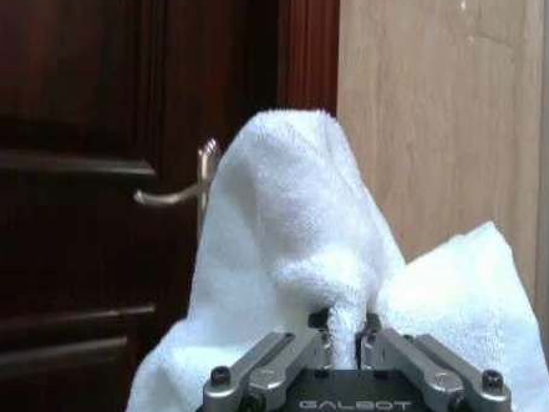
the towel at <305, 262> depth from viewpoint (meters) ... 0.197
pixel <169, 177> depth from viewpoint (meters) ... 0.556
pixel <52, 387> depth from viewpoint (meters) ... 0.516
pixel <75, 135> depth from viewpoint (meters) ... 0.510
